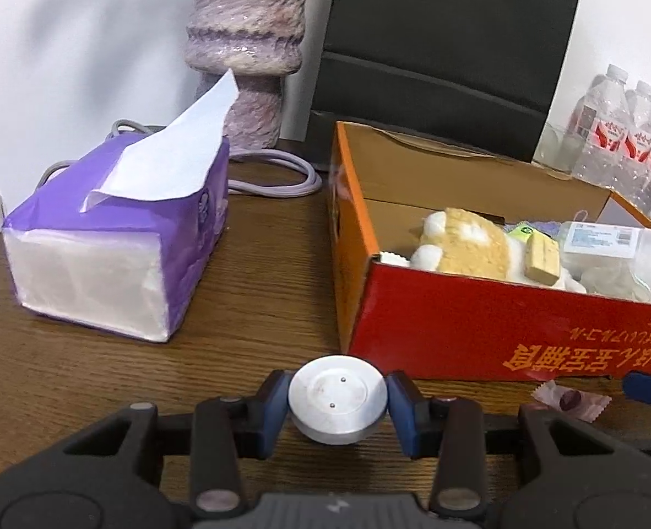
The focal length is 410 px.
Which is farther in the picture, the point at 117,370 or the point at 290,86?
the point at 290,86

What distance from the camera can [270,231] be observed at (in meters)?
0.321

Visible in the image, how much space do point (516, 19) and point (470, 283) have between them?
1.159 ft

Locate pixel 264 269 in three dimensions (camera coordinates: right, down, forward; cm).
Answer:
(-4.1, 0.3, 27.8)

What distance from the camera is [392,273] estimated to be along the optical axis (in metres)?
0.168

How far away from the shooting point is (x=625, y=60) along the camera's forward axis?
0.440 m

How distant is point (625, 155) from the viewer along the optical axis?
468mm

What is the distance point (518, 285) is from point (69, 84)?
661 millimetres

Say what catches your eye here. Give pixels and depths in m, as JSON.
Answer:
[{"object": "black paper bag", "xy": [447, 47], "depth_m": 0.378}, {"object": "round white disc", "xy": [337, 399], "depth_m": 0.136}, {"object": "brown wooden counter", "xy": [244, 307], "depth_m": 0.244}, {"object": "mottled purple vase", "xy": [247, 25], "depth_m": 0.359}, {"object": "purple tissue pack", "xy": [118, 239], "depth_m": 0.170}]

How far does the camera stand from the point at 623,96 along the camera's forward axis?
0.437 m

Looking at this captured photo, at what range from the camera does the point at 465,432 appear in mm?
82

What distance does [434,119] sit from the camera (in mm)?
418

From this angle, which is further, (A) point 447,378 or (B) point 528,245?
(B) point 528,245

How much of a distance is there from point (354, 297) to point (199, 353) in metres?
0.088

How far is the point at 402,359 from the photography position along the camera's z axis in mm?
201

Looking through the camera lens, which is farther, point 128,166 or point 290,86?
point 290,86

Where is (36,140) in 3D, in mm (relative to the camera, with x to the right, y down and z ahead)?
(-497, -216, 556)

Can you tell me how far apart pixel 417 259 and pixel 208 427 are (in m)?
0.163
